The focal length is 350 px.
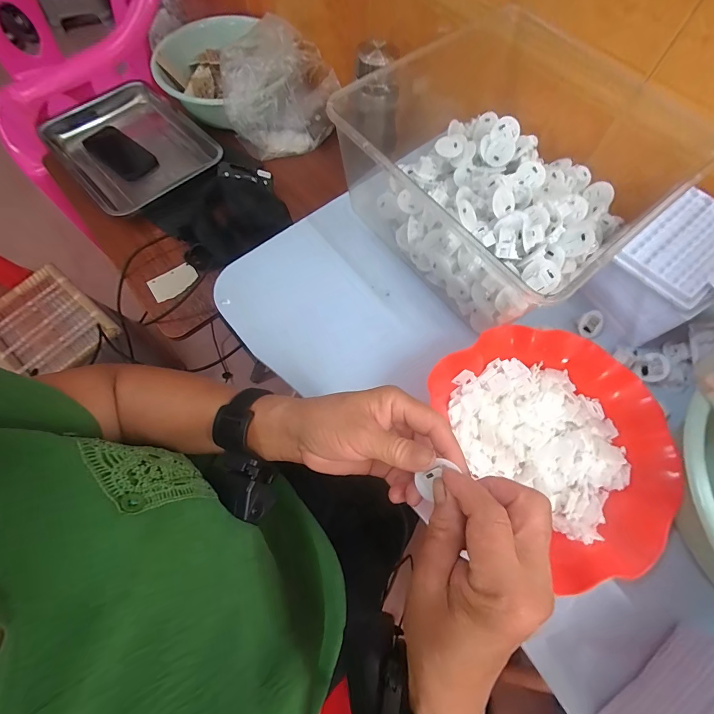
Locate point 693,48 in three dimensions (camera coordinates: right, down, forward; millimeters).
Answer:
(329, -302, 346)

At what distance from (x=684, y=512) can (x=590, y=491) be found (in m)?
0.096

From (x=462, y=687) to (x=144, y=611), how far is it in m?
0.173

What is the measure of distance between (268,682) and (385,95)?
2.454 feet

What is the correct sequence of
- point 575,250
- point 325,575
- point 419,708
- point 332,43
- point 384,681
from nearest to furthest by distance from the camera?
point 419,708 < point 384,681 < point 575,250 < point 325,575 < point 332,43

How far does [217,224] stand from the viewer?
631 mm

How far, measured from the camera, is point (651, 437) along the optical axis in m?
0.326

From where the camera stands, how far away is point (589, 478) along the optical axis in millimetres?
339

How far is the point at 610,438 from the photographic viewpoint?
13.71 inches

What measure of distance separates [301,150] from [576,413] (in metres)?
0.730

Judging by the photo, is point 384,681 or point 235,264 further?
point 235,264

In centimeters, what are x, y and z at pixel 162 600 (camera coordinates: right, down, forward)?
(-11.4, 14.3, 20.8)

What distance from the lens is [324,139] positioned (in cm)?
77.1

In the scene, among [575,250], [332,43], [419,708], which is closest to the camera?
[419,708]

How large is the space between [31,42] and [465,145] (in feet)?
7.335

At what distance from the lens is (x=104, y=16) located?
4.994 feet

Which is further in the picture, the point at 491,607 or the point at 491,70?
the point at 491,70

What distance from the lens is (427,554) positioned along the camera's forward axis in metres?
0.200

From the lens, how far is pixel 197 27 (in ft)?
2.446

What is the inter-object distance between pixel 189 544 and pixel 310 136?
797 millimetres

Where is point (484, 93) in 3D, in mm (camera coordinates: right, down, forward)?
(195, -402, 541)

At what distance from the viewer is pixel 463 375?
0.362 meters

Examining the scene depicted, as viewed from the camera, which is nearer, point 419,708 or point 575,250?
point 419,708
